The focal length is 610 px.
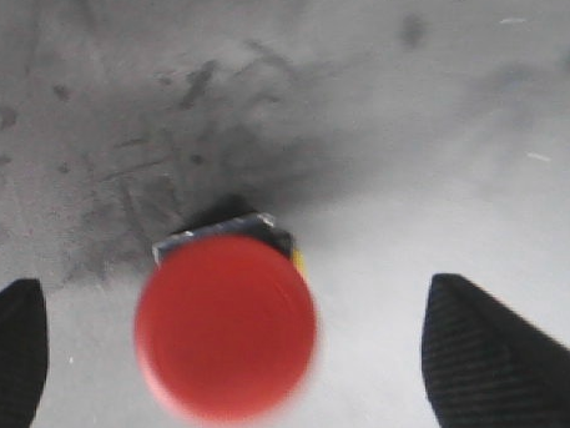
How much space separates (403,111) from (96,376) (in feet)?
0.433

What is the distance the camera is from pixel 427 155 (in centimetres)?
20.5

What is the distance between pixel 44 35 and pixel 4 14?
14 millimetres

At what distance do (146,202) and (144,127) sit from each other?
0.024 metres

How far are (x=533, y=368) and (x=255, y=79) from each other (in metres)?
0.134

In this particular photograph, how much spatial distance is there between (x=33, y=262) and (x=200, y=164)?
0.063 metres

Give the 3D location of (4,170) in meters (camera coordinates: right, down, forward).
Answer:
(-0.091, -0.014, 0.194)

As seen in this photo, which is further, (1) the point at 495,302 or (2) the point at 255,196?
(2) the point at 255,196

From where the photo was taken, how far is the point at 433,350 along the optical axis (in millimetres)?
122

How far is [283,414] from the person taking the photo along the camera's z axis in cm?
20.9

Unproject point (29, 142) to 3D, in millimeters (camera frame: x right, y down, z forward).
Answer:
(-83, -23, 194)

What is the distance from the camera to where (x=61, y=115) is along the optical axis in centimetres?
19.4

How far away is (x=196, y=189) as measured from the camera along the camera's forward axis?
0.200 meters

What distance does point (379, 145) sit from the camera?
0.204m

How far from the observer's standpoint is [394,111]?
203 millimetres

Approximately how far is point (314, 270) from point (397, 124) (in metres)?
0.055

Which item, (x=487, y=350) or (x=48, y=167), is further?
(x=48, y=167)

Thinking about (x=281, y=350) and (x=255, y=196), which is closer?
(x=281, y=350)

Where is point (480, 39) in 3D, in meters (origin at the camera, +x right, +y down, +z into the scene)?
(0.064, -0.057, 0.204)

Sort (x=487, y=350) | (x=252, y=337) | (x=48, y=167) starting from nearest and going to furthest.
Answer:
1. (x=487, y=350)
2. (x=252, y=337)
3. (x=48, y=167)

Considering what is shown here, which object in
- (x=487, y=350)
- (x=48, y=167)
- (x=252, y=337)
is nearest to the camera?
(x=487, y=350)

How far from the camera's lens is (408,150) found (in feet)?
0.672

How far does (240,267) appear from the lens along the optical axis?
128 mm
